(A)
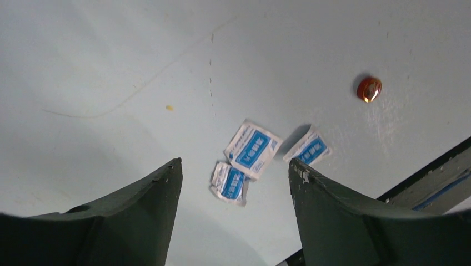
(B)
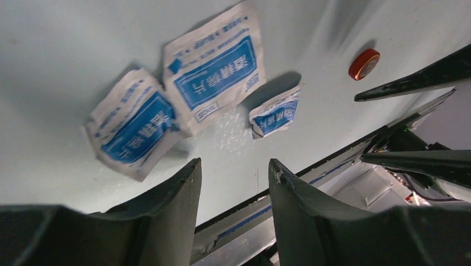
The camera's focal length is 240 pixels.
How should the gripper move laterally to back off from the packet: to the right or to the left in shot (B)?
right
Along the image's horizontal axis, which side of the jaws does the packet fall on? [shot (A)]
right
